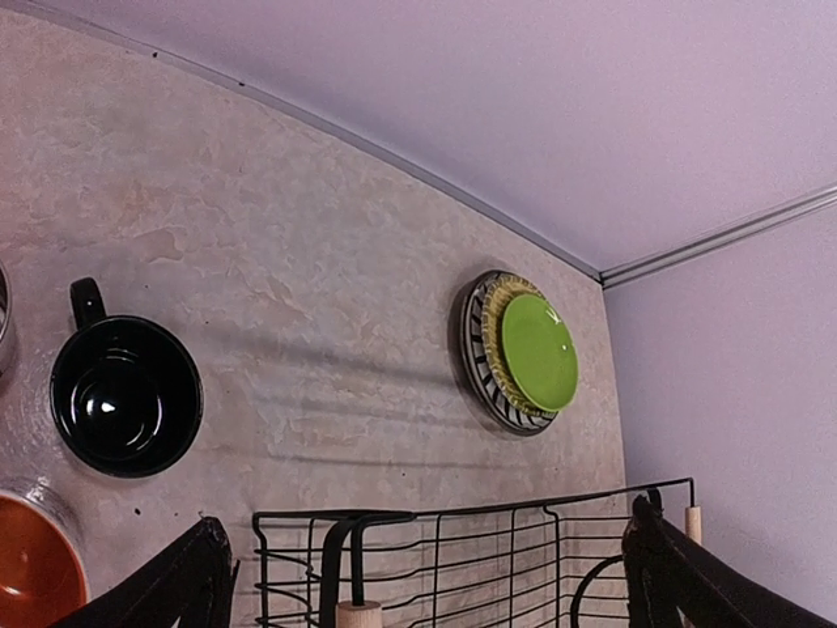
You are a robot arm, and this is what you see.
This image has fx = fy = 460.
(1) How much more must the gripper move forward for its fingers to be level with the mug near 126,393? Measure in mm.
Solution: 160 mm from the fingertips.
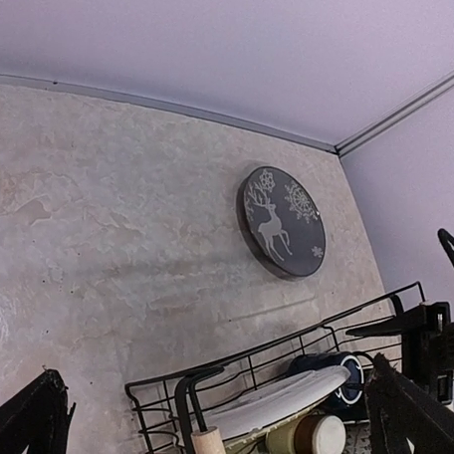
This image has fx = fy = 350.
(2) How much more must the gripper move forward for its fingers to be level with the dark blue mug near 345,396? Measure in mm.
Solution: 194 mm from the fingertips.
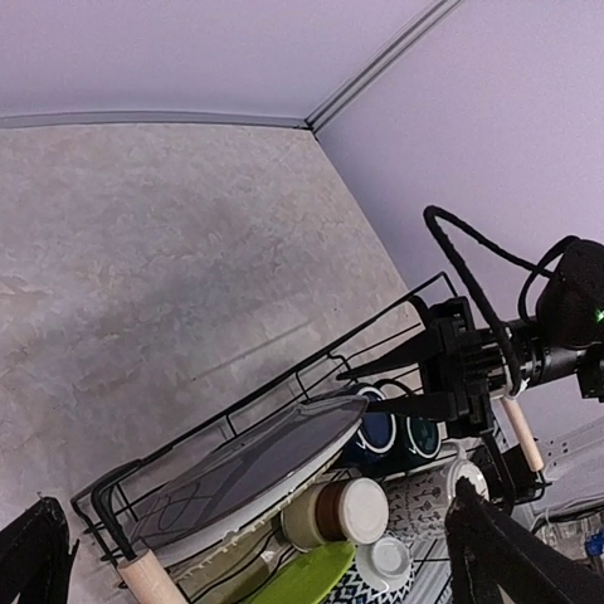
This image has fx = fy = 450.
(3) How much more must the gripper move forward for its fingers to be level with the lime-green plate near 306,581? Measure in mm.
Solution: 112 mm from the fingertips.
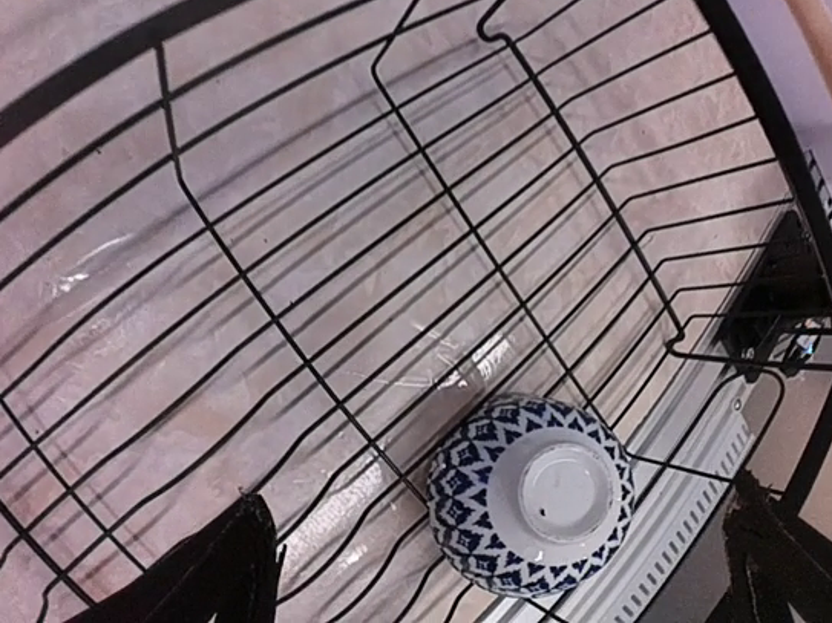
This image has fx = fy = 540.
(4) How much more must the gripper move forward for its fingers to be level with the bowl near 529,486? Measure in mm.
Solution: 99 mm from the fingertips.
